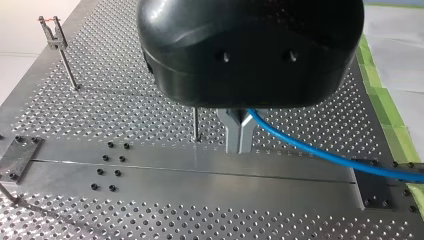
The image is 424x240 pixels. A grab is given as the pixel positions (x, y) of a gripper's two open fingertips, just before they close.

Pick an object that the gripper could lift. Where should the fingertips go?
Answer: [[42, 40], [61, 23]]

